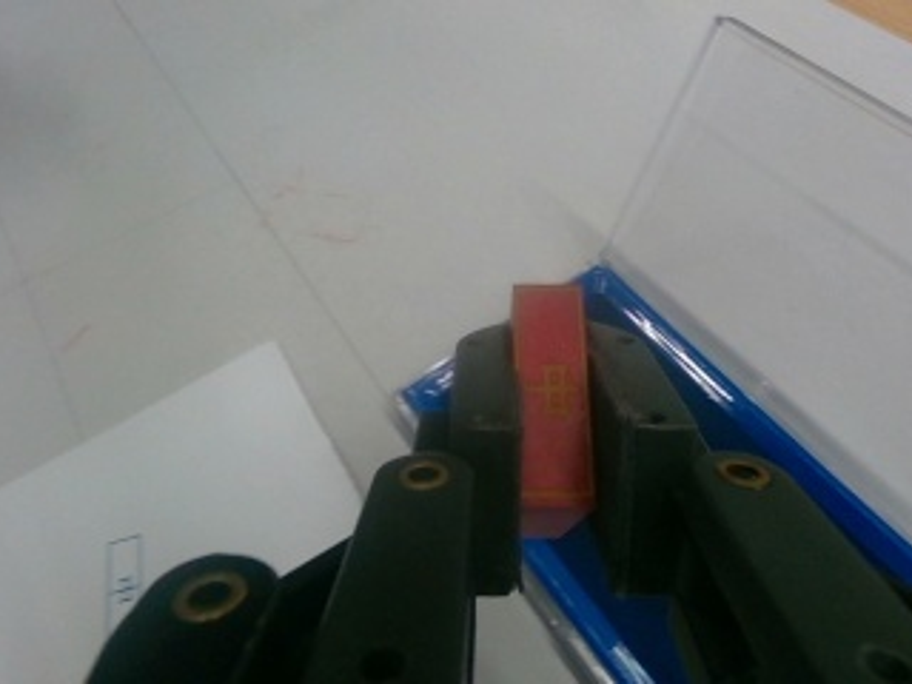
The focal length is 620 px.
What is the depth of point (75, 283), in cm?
24.2
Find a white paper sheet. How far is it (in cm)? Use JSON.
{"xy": [215, 477], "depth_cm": 19.6}
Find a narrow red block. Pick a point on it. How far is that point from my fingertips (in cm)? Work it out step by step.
Where the fingertips would meet: pixel (538, 377), depth ≈ 11.2 cm
Narrow red block: pixel (545, 306), depth ≈ 10.0 cm
Ahead = object depth - fingertip depth = 10.0 - 11.2 = -1.2 cm
Right of the fingertips ≈ 0.0 cm
Down from the fingertips ≈ -1.2 cm
Total distance = sqrt(ahead^2 + right^2 + down^2) = sqrt((-1.2)^2 + 0.0^2 + (-1.2)^2) = 1.7 cm
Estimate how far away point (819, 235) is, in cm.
23.6
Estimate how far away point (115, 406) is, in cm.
21.3
